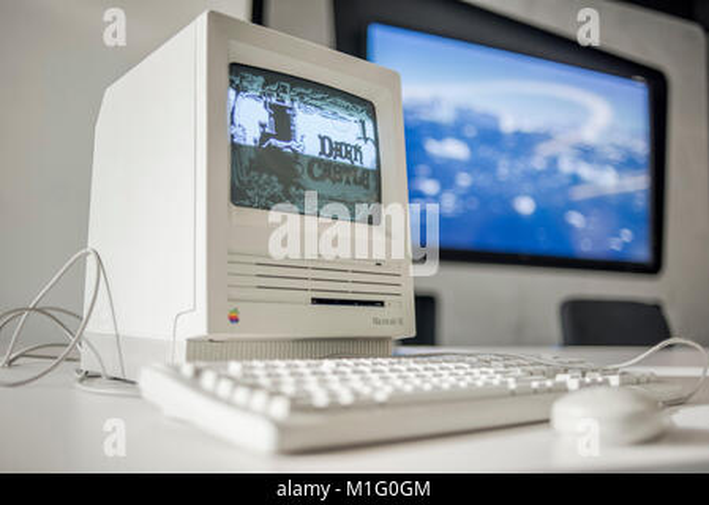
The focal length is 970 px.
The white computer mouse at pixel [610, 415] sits 754 mm from the camera.
